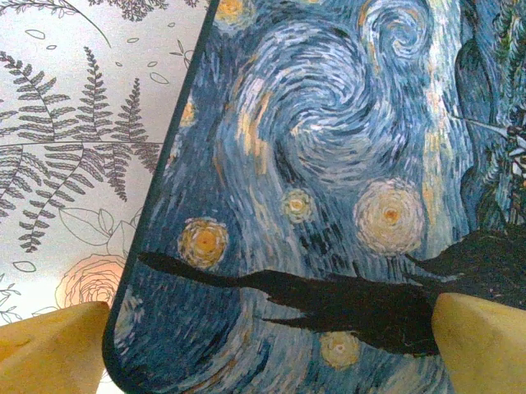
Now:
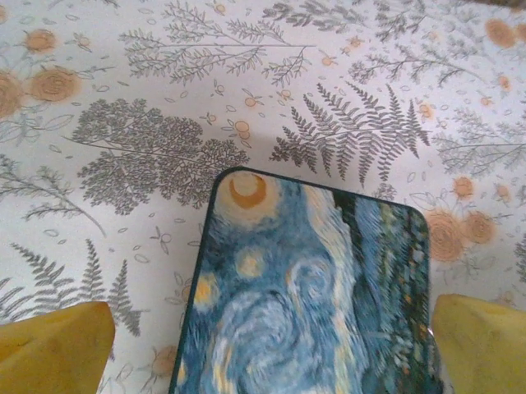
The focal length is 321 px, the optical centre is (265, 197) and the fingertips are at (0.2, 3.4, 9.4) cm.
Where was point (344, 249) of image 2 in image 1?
[449, 0]
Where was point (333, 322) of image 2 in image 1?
[425, 94]
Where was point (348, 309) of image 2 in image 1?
[448, 83]
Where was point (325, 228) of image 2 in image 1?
out of view
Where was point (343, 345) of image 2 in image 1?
[439, 129]
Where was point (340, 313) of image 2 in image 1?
[437, 85]
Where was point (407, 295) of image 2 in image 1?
out of view
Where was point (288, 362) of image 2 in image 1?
[354, 134]
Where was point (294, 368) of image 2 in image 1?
[363, 144]
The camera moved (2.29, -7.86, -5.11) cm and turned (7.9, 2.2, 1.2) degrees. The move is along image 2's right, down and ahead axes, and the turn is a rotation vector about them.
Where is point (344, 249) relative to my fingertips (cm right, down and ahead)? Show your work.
Same point in image 1: (449, 0)
Lens distortion: small
Corrected for the turn = (449, 0) rotated by (-7.9, -2.2, -1.2) degrees = (418, 56)
Parallax in y = 56 - 249 = -193 px
Pixels from centre = 56 - 197 = -141 px
Depth = (focal length * move down - pixels from centre * move ahead) / parallax = (321 * (-7.86) - (-141) * (-5.11)) / (-193) = (-2523.06 - 720.51) / (-193) = -3243.57 / (-193) = 16.8 cm
Right of the camera = (x - centre x) * depth / focal length = (344 - 265) * 16.8 / 321 = 4.1 cm
Down from the camera = (y - centre y) * depth / focal length = (249 - 197) * 16.8 / 321 = 2.7 cm
From the fingertips = (right, down, depth) - fingertips = (4.1, 2.7, 16.8) - (0.2, 3.4, 9.4) = (3.9, -0.7, 7.4) cm
Between the fingers? no
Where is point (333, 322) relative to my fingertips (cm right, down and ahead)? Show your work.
Same point in image 1: (425, 94)
Lens distortion: small
Corrected for the turn = (425, 94) rotated by (-7.9, -2.2, -1.2) degrees = (403, 139)
Parallax in y = 139 - 322 = -183 px
Pixels from centre = 139 - 197 = -58 px
Depth = (focal length * move down - pixels from centre * move ahead) / parallax = (321 * (-7.86) - (-58) * (-5.11)) / (-183) = (-2523.06 - 296.38) / (-183) = -2819.44 / (-183) = 15.4 cm
Right of the camera = (x - centre x) * depth / focal length = (333 - 265) * 15.4 / 321 = 3.3 cm
Down from the camera = (y - centre y) * depth / focal length = (322 - 197) * 15.4 / 321 = 6.0 cm
From the fingertips = (right, down, depth) - fingertips = (3.3, 6.0, 15.4) - (0.2, 3.4, 9.4) = (3.1, 2.6, 6.0) cm
Between the fingers? no
